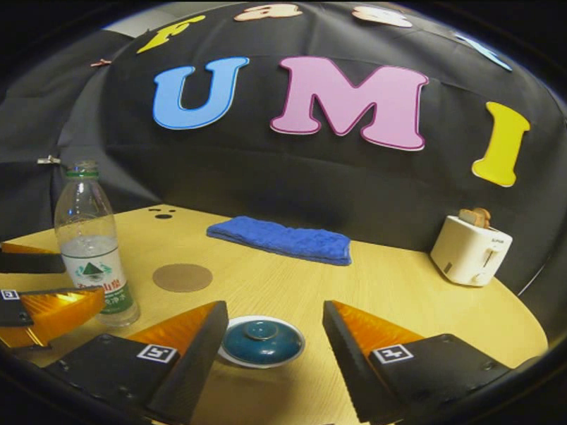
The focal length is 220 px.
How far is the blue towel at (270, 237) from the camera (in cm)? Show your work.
Actual span ≈ 34.5 cm
Edge pixels: (210, 227), (349, 250)
Apparent span = √((349 - 210)² + (250 - 227)²) = 141 px
Distance = focal length · actual span / apparent span = 220 · 34.5 / 141 = 53.8 cm
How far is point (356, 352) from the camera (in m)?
0.081
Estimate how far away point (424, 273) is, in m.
0.441
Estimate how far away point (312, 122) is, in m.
0.521
